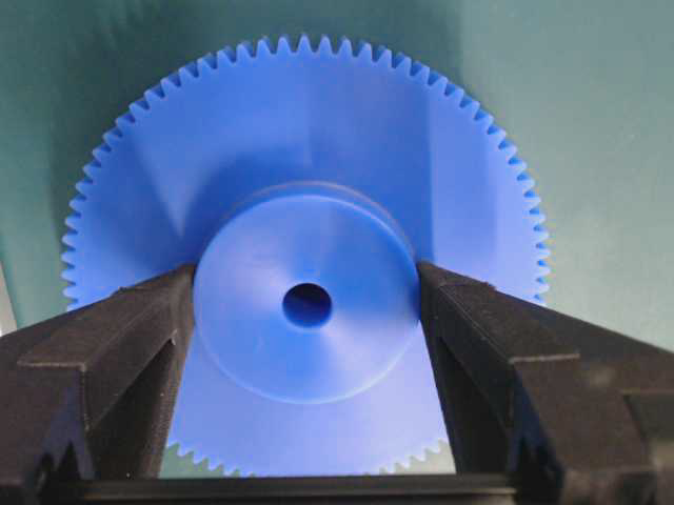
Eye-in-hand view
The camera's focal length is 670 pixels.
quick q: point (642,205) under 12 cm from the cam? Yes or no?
no

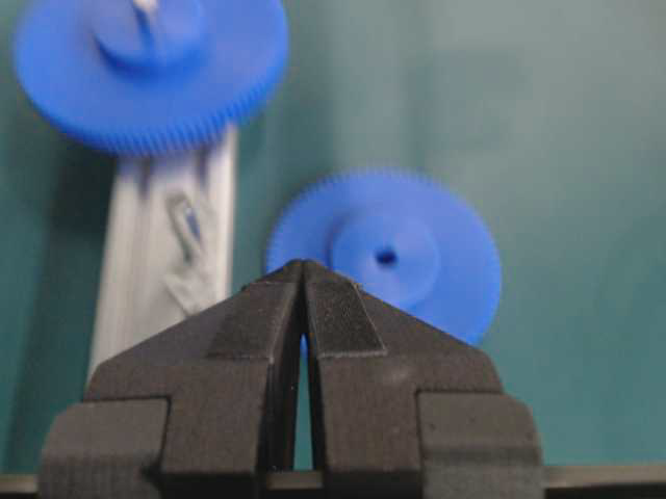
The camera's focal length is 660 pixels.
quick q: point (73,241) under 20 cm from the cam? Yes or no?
no

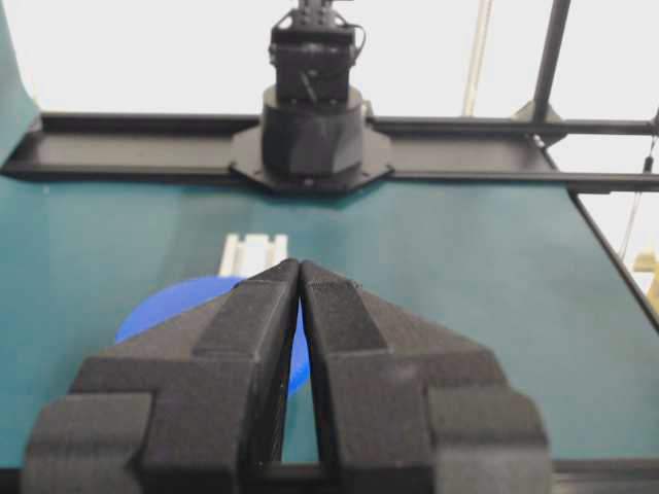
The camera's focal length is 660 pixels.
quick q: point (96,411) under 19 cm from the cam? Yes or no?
yes

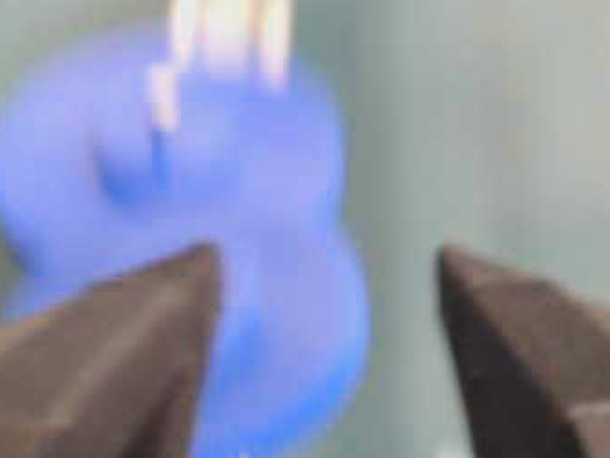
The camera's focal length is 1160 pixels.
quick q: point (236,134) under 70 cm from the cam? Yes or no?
yes

